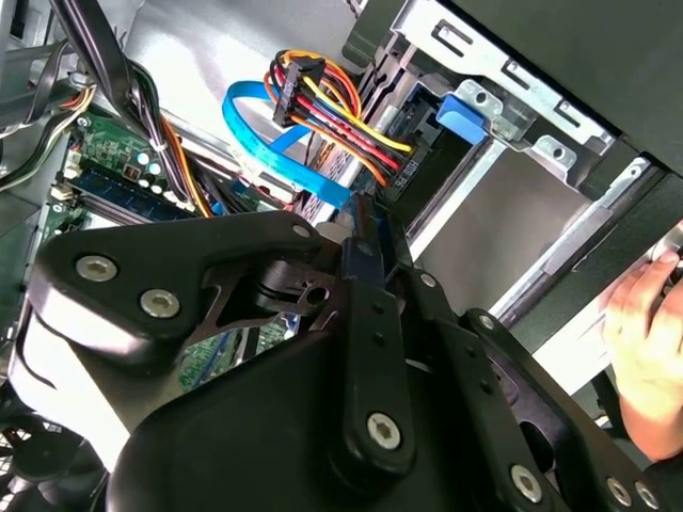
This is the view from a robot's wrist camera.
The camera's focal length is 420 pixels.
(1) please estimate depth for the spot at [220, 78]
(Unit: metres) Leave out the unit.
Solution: 0.282
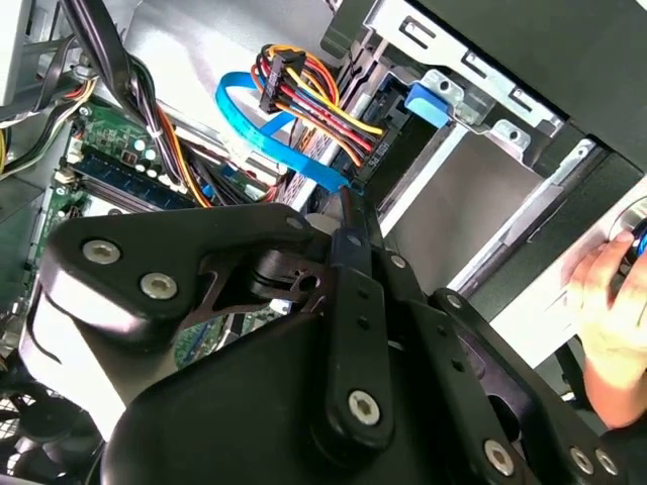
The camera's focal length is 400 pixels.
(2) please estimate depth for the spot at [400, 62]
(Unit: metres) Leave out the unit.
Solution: 0.158
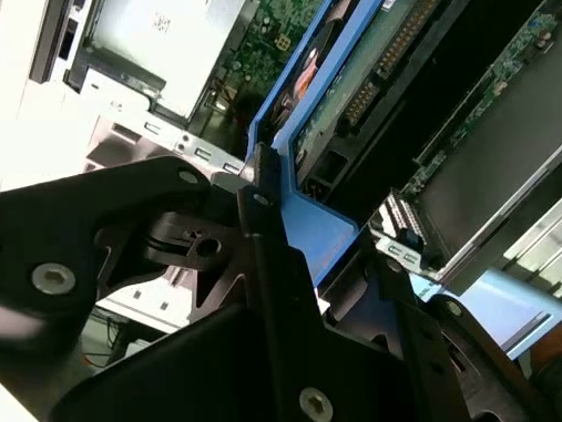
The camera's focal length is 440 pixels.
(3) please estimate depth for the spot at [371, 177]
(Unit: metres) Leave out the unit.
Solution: 0.141
